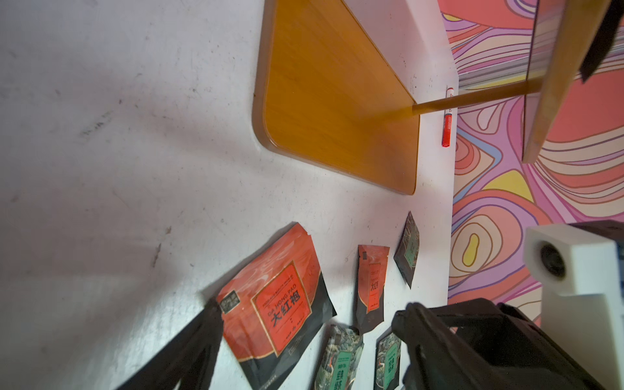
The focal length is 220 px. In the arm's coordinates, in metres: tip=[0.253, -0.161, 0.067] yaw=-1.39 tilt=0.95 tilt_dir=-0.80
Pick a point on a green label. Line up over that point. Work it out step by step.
Green label: pixel (343, 360)
Where the gripper would land: (245, 282)
Gap right in the picture ≈ 0.105 m
Gap up in the picture ≈ -0.100 m
Picture right, in the arm's axes = (cos(yaw), sin(yaw)) = (cos(-1.39), sin(-1.39)) = (0.180, -0.984)
Picture up, in the arm's axes = (-sin(yaw), cos(yaw)) = (0.984, 0.180)
Move = gap right * picture right + gap up * picture up = 0.105 * (0.180, -0.984) + (-0.100) * (0.984, 0.180) = (-0.080, -0.121) m
Target = tip + move = (0.253, -0.161) + (-0.080, -0.121) = (0.173, -0.282) m
Length of the move = sqrt((-0.080)^2 + (-0.121)^2) = 0.145 m
Lined up before moving (within 0.02 m)? 0.145 >= 0.02, so no
